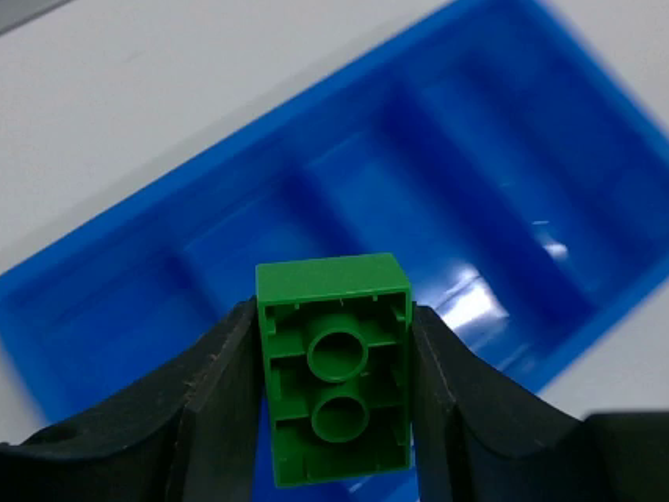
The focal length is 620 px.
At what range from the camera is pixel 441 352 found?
0.107m

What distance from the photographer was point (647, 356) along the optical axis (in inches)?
15.41

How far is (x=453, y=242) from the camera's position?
1.315 feet

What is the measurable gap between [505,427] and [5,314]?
0.293 metres

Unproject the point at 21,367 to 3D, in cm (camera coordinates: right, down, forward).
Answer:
(-15.0, 5.6, 30.1)

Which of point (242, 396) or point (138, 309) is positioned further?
point (138, 309)

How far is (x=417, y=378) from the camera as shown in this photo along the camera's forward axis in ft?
0.378

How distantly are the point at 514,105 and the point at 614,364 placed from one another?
0.180 meters

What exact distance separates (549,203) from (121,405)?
367mm

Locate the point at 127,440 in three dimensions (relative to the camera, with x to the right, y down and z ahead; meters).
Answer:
(-0.023, 0.021, 0.070)

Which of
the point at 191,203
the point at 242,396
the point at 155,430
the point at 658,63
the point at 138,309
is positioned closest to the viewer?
the point at 155,430

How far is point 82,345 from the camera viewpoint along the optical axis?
1.198ft

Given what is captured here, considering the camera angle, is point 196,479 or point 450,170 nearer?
point 196,479

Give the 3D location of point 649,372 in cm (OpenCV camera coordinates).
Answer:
(20.5, 7.9, 38.8)

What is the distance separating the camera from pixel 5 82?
0.413 metres

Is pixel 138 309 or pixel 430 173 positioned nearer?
pixel 138 309

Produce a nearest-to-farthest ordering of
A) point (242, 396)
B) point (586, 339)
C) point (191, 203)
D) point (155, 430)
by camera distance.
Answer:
point (155, 430)
point (242, 396)
point (586, 339)
point (191, 203)

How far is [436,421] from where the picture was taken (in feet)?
0.285

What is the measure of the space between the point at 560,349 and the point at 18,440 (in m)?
0.299

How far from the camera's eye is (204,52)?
433 mm

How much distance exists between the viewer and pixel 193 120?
16.41 inches

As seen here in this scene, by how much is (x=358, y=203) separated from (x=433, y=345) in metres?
0.299

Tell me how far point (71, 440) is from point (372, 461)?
0.081 meters
